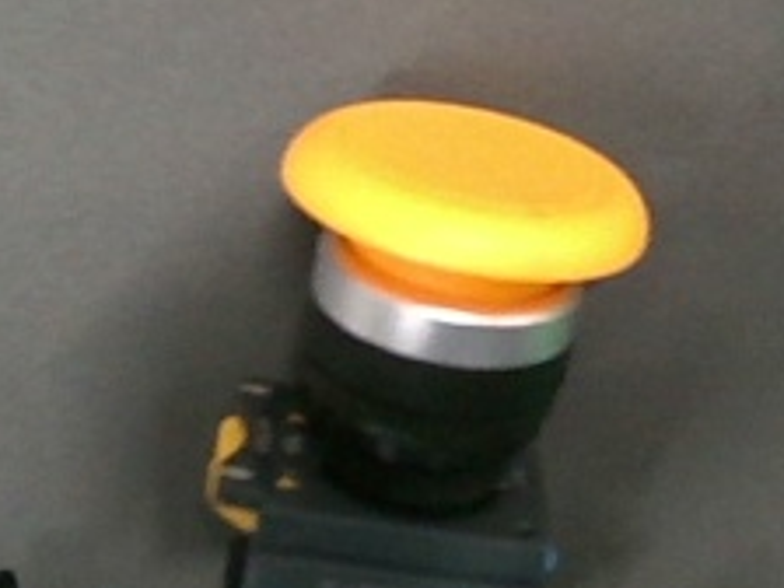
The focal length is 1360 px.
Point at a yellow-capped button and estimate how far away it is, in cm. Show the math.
Pixel: (460, 204)
Opposite edges: (285, 170), (646, 242)
Size in the image = √((646 − 285)² + (242 − 170)²) = 368 px
Actual size ≈ 3.8 cm
Depth = focal length × actual size ÷ size in the image = 1360 × 3.8 ÷ 368 = 14.0 cm
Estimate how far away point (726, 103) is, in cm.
16.5
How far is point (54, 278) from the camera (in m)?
0.162
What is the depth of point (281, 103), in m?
0.159
